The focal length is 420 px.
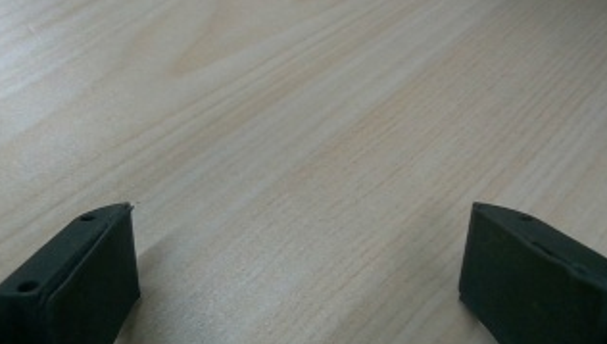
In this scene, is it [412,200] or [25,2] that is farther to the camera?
[25,2]

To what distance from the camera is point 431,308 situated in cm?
10.3

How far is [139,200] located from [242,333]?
4.6 cm

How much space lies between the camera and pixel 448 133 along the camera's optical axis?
0.133 metres

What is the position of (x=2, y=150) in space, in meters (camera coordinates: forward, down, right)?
(0.116, -0.006, -0.089)

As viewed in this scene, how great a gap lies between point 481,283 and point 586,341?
24 millimetres

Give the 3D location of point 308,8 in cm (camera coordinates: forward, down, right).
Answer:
(16.0, -6.1, 0.1)

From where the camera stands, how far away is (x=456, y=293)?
4.17 inches

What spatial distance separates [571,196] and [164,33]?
0.457 ft

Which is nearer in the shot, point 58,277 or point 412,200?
point 58,277

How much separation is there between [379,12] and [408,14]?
0.011m

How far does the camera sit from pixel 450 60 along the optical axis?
151 mm

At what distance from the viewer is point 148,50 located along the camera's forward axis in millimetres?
142

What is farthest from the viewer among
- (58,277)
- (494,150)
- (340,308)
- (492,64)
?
(492,64)

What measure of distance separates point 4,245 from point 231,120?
2.81 inches

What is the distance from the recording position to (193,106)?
131 millimetres

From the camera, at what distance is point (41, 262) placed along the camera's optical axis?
0.203 ft

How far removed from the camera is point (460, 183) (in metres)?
0.124

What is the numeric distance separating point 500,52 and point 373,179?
7.3 cm

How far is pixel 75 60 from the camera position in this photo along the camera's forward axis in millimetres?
137

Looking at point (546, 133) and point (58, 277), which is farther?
point (546, 133)

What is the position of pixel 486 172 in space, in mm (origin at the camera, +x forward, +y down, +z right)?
(127, 0, 53)

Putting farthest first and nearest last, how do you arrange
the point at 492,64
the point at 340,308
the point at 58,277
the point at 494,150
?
the point at 492,64, the point at 494,150, the point at 340,308, the point at 58,277
